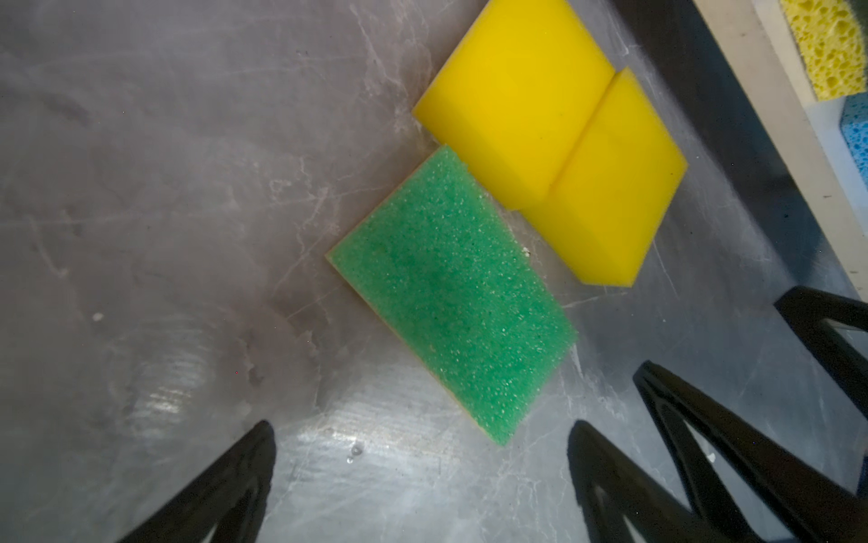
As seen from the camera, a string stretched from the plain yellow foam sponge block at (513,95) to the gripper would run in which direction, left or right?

Left.

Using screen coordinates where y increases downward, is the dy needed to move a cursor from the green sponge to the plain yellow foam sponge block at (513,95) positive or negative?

Negative.

